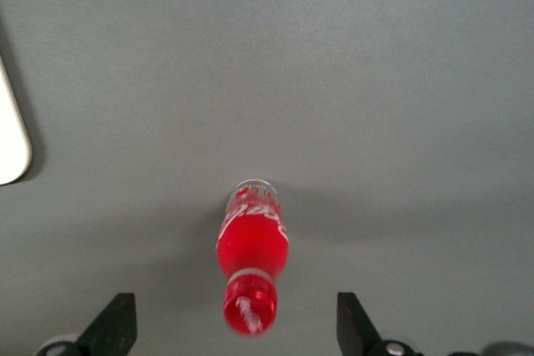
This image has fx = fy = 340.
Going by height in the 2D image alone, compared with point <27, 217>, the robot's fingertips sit lower.
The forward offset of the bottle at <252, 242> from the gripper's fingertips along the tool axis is 5.7 cm.
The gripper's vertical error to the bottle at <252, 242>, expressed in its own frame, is 0.9 cm up.
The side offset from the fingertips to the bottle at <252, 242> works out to 0.8 cm right.
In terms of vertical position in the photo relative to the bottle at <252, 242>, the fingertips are further down.
